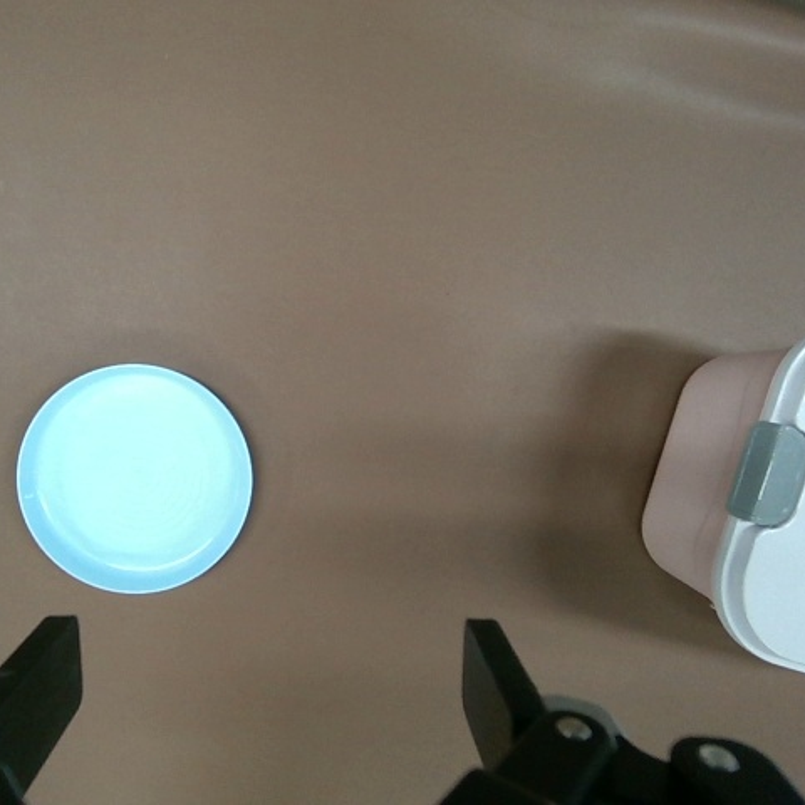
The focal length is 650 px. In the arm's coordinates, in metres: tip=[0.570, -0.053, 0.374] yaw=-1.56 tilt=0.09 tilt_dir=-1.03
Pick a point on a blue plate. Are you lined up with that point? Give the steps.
Blue plate: pixel (133, 470)
Spot straight below the gripper: (264, 466)
Gap right in the picture: about -0.108 m
Gap up in the picture: about 0.000 m
Picture right, in the arm's axes = (cos(yaw), sin(yaw)) = (cos(-1.56), sin(-1.56)) = (0.011, -1.000)
Picture up, in the arm's axes = (-sin(yaw), cos(yaw)) = (1.000, 0.011)
Move = gap right * picture right + gap up * picture up = -0.108 * (0.011, -1.000) + 0.000 * (1.000, 0.011) = (-0.001, 0.108) m
New position = tip + move = (0.570, -0.053) + (-0.001, 0.108) = (0.569, 0.055) m
Length of the move = sqrt((-0.001)^2 + 0.108^2) = 0.108 m
Lined up (within 0.02 m)? 0.108 >= 0.02, so no
